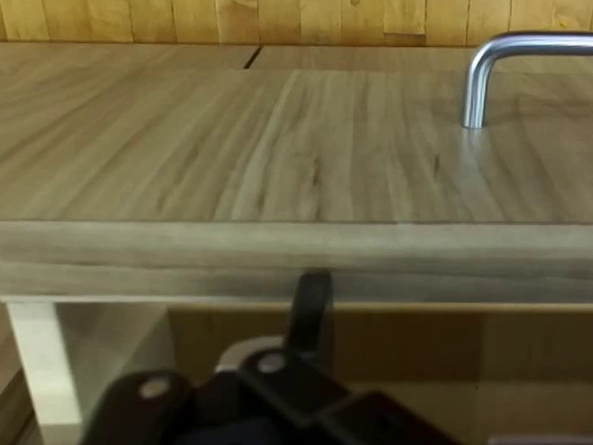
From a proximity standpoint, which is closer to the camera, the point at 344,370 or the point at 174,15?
the point at 344,370

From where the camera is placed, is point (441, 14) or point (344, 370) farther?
point (441, 14)

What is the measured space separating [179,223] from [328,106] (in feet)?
0.31

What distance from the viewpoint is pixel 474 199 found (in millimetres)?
160

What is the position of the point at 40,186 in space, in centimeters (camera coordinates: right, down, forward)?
(-6.3, -0.9, 17.5)

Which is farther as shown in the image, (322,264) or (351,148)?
(351,148)

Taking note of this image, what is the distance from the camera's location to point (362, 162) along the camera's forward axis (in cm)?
18.3

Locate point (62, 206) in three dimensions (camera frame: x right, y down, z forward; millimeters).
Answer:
(-54, -4, 164)

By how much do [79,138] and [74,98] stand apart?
0.05 meters

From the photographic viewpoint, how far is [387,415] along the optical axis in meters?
0.09

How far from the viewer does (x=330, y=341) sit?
144mm

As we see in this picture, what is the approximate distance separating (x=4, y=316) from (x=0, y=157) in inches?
5.02

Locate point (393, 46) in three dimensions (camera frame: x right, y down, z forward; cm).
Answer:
(12.6, -22.7, 84.5)

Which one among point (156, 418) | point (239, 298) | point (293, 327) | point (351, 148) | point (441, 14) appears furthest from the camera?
point (441, 14)

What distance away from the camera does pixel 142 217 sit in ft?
0.52

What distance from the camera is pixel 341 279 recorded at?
0.16 m

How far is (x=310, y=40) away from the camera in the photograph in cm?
93.5

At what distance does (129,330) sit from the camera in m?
0.23

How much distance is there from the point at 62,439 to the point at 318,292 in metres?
0.10

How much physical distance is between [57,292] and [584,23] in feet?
2.98

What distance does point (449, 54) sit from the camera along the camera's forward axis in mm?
806

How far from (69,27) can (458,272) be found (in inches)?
36.21

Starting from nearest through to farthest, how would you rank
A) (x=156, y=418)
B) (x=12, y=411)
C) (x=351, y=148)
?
(x=156, y=418), (x=351, y=148), (x=12, y=411)
